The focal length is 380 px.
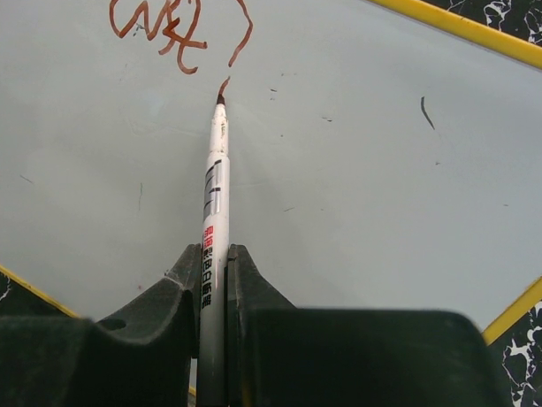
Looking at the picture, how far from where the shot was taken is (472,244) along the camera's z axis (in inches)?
6.67

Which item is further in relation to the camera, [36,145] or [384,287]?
[36,145]

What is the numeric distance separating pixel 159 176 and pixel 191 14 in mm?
84

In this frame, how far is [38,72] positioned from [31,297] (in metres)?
0.215

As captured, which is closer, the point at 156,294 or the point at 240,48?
the point at 156,294

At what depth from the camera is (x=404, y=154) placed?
160mm

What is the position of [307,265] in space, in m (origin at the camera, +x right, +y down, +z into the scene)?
(0.018, 0.032, 0.201)

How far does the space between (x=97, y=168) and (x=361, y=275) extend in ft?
0.509

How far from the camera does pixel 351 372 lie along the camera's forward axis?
0.031 meters

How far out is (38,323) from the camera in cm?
3.2

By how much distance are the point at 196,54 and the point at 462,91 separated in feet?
0.349

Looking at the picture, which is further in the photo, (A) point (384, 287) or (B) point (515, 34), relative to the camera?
(B) point (515, 34)

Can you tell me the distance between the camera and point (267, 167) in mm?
183

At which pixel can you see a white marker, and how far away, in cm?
(213, 196), 14.9 cm

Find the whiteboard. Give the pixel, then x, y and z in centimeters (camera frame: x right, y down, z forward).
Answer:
(393,168), at (5.0, -1.4, 16.4)

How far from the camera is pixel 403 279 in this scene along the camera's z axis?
0.187 metres

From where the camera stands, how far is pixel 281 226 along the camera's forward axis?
19.5cm

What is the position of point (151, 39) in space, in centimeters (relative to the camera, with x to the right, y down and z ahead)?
(-5.3, -7.3, 16.6)

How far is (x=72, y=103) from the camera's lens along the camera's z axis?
7.61 inches
